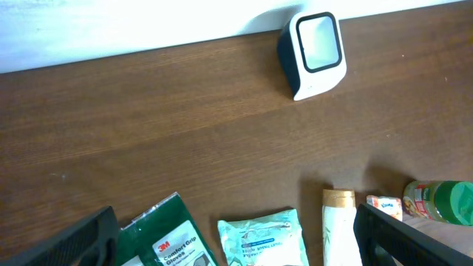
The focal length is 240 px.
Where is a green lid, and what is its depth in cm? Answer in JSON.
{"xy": [454, 194], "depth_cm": 35.5}
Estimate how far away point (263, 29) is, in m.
0.44
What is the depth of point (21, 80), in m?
0.36
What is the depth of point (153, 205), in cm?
35.6
